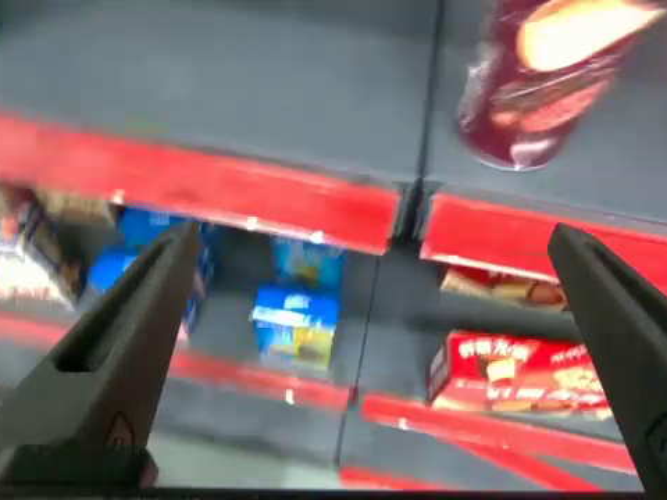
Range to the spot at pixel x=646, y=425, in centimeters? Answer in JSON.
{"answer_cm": 8.2}
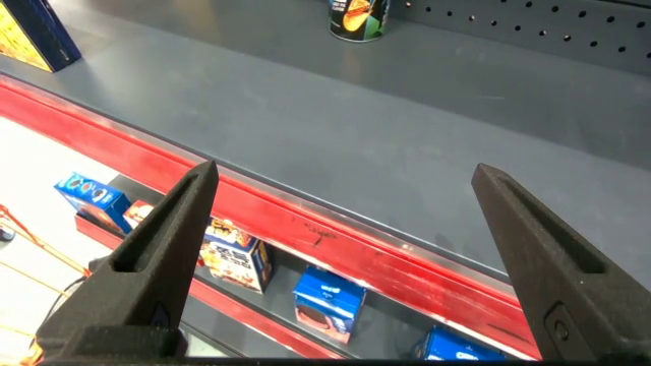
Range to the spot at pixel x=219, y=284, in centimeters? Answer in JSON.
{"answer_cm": 58.5}
